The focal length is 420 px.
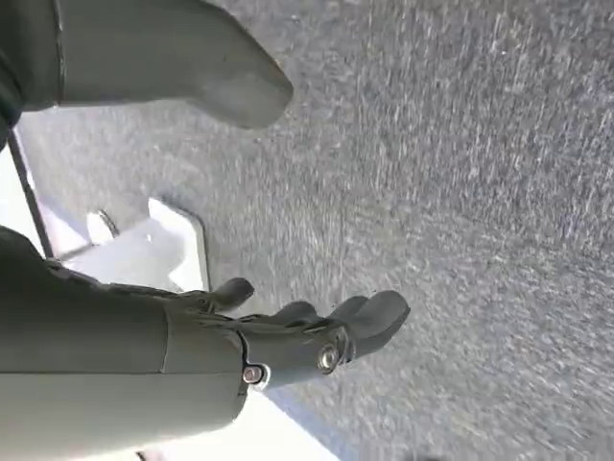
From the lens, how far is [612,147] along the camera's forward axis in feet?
1.59

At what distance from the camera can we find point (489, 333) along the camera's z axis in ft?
2.24

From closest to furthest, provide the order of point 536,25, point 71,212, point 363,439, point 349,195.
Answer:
1. point 536,25
2. point 349,195
3. point 363,439
4. point 71,212

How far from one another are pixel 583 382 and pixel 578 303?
129 millimetres

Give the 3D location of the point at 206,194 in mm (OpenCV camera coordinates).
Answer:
(-283, -101, 1161)

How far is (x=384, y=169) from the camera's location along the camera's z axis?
2.359ft

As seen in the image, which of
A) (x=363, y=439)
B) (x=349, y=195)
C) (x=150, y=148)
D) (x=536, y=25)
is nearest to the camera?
(x=536, y=25)

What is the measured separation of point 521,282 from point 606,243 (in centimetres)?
12.5

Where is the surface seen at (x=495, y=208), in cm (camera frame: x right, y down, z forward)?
(27.1, -3.1, 60.6)

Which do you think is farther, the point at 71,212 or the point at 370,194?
the point at 71,212

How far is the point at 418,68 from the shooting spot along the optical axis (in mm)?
614

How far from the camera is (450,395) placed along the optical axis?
790 millimetres

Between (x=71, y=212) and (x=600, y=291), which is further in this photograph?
(x=71, y=212)

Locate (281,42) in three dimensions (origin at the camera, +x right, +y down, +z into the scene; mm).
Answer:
(-49, -353, 780)

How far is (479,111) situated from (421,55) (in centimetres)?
11.8

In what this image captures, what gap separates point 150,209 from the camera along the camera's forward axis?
137.2 cm

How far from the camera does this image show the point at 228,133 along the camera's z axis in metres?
0.99

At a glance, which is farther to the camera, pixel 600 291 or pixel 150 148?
pixel 150 148

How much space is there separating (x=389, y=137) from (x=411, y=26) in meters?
0.17

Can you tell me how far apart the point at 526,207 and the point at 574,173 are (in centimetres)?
7.4

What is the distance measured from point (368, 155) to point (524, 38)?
28.8 centimetres

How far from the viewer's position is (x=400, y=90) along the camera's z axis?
0.65 m

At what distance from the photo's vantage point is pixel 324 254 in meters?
0.90
